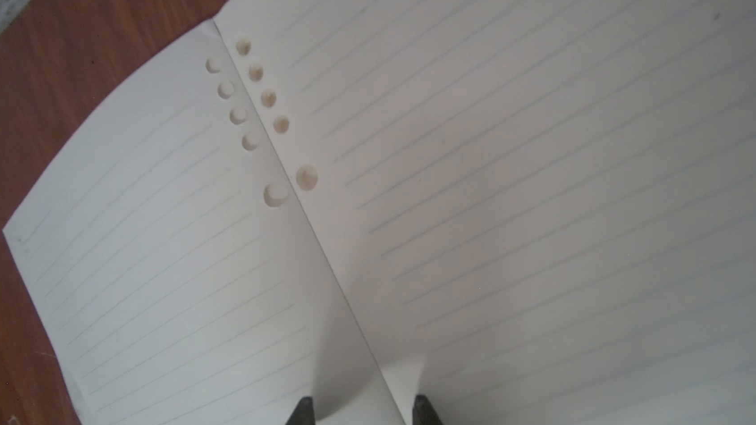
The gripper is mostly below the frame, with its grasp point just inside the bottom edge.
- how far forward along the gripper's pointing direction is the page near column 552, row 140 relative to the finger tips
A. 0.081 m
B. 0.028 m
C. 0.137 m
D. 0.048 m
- B
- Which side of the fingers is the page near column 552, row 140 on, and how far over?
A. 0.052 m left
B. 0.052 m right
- B
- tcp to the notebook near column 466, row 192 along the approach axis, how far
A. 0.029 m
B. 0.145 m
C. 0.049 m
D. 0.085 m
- A
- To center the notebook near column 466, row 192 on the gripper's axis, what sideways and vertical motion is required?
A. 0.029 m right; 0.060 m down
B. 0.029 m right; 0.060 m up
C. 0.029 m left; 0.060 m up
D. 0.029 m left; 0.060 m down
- B
